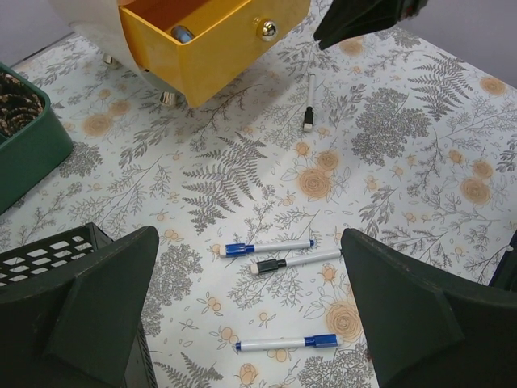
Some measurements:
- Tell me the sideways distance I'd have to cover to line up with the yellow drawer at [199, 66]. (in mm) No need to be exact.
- 51 mm left
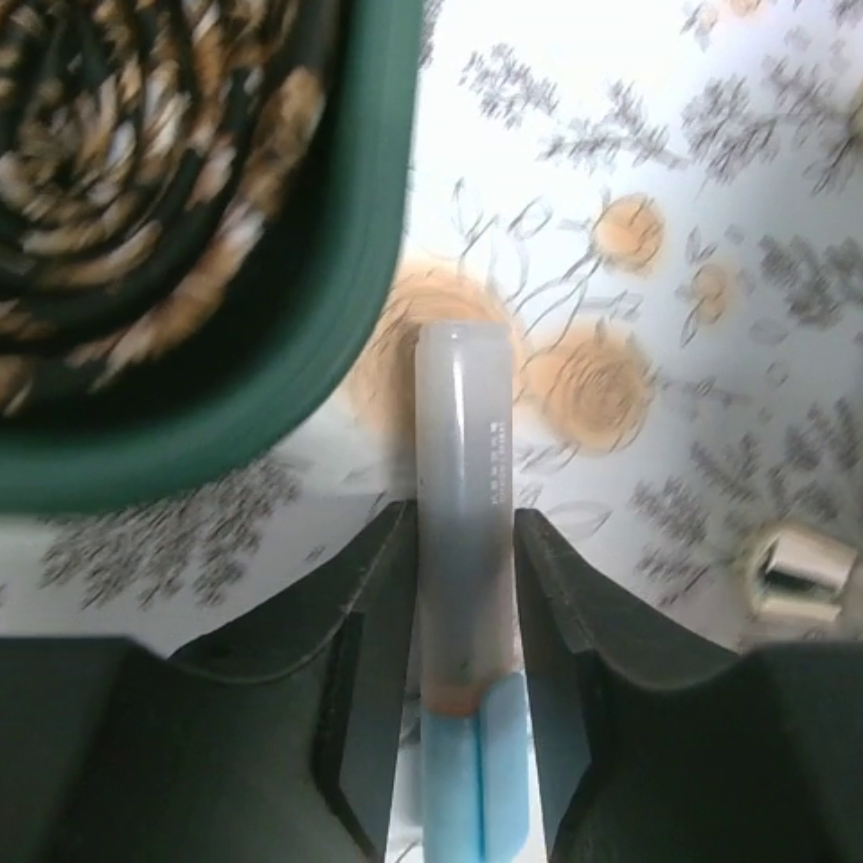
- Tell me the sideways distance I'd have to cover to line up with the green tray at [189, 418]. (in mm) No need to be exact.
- 22 mm left
